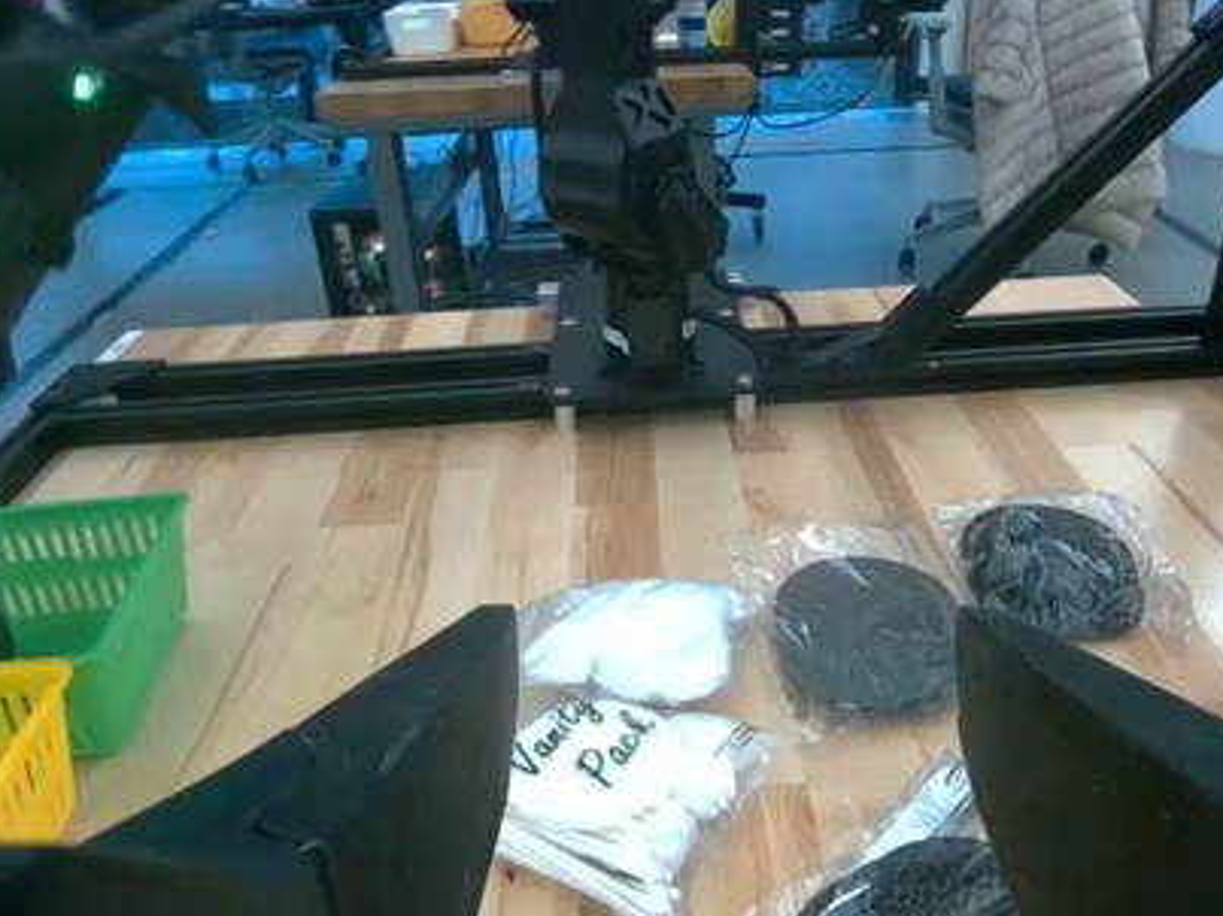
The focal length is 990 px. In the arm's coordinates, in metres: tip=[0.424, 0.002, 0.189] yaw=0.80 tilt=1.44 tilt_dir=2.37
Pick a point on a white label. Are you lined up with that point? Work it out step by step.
White label: pixel (599, 759)
Where the gripper would land if lowered vertically: below the picture
Offset right in the picture ≈ -0.042 m
Offset up in the picture ≈ 0.158 m
Picture right, in the arm's axes = (cos(yaw), sin(yaw)) = (cos(0.80), sin(0.80)) = (0.697, 0.717)
Picture up, in the arm's axes = (-sin(yaw), cos(yaw)) = (-0.717, 0.697)
Move = offset right × picture right + offset up × picture up = -0.042 × (0.697, 0.717) + 0.158 × (-0.717, 0.697) = (-0.143, 0.080) m
Goal = tip + move = (0.424, 0.002) + (-0.143, 0.080) = (0.281, 0.082) m
Distance to move = √((-0.143)² + 0.080²) = 0.164 m
Lined up (within 0.02 m)? 0.164 ≥ 0.02, so no
